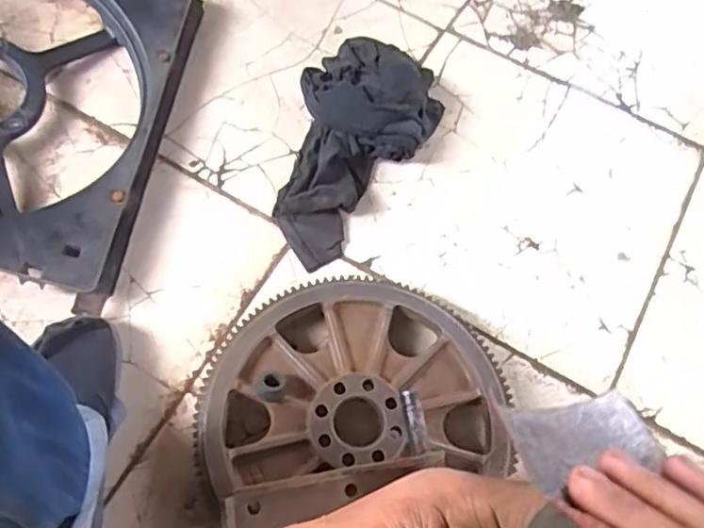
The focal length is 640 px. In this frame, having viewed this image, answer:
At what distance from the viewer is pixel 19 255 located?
67.8 centimetres

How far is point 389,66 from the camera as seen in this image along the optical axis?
2.783 feet

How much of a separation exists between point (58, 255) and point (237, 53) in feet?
1.25

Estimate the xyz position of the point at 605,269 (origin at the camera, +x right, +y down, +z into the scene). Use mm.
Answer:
(309, 6, 783)

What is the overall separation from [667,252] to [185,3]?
713 mm

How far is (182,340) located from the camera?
0.72 m

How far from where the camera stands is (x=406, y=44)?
3.025ft

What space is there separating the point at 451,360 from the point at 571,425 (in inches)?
17.96

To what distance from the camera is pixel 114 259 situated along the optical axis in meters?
0.73

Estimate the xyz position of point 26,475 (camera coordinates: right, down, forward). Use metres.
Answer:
(-0.212, 0.138, 0.418)

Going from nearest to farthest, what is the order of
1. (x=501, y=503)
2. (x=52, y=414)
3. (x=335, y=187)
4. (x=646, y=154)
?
(x=501, y=503), (x=52, y=414), (x=335, y=187), (x=646, y=154)

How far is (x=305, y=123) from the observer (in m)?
0.85

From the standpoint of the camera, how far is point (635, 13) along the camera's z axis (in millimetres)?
966

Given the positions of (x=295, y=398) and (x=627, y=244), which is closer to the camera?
(x=295, y=398)

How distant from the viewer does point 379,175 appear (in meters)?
0.82

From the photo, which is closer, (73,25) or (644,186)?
(644,186)

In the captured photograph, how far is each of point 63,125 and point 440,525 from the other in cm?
77.7

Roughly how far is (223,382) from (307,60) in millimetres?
484

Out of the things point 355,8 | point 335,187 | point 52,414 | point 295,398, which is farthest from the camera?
point 355,8

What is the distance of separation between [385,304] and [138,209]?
32.1 centimetres

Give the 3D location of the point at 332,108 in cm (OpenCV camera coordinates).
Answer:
(-2.5, -19.4, 80.6)

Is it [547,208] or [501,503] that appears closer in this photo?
[501,503]

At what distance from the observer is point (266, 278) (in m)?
0.76
